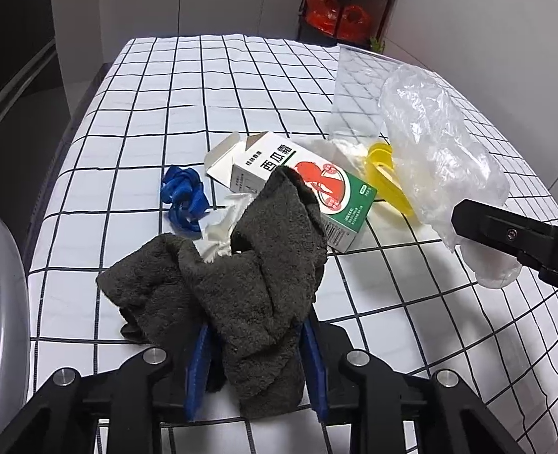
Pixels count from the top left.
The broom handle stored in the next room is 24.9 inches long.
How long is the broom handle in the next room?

24.9 inches

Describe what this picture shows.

A black gripper with blue pads holds a cloth over a table covered with a white sheet, with a small box, plastic packaging and other small items lying nearby, while part of another black tool is visible on the right.

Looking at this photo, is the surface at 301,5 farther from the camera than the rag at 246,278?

yep

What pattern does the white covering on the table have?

It has a grid of dark lines.

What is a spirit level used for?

It is used to check whether a surface is perfectly horizontal or vertical.

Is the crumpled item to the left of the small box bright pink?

No, the crumpled item to the left of the box is blue.

